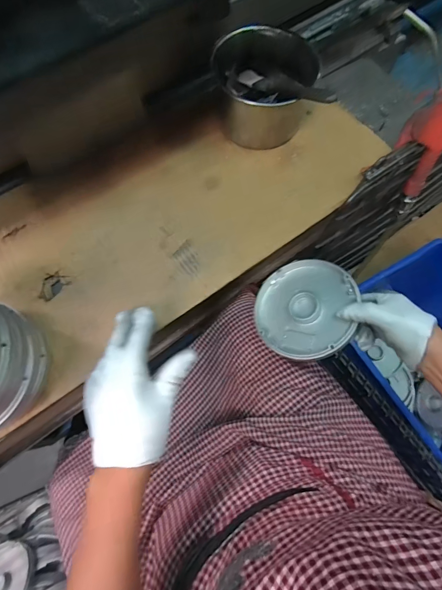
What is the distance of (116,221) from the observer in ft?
1.458

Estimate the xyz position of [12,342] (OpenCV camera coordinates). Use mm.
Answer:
(-197, 44, 304)

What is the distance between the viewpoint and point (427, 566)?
18.1 cm

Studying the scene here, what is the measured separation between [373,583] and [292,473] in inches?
9.07

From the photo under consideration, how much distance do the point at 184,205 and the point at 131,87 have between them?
0.157m

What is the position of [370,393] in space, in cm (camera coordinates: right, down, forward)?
(32.0, 21.1, 68.7)

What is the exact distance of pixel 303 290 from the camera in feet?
1.500

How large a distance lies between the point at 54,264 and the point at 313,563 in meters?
0.412

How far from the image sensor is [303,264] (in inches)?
18.10

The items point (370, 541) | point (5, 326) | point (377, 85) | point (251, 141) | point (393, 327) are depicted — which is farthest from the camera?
point (377, 85)

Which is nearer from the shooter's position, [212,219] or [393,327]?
[393,327]

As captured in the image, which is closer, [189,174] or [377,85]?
[189,174]

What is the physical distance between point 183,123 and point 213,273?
0.867 ft

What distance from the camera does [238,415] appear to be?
0.495m

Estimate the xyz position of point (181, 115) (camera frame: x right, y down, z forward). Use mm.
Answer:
(-64, -289, 516)

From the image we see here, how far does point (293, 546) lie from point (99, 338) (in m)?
0.290

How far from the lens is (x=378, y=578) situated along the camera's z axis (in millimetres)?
169

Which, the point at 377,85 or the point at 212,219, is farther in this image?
the point at 377,85

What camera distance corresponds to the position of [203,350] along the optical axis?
570 mm

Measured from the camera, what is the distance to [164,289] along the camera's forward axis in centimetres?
41.8

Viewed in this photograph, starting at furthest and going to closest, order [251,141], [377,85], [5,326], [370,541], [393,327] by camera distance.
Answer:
[377,85] → [251,141] → [393,327] → [5,326] → [370,541]

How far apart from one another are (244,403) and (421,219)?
3.909 ft

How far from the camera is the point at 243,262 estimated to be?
16.80 inches
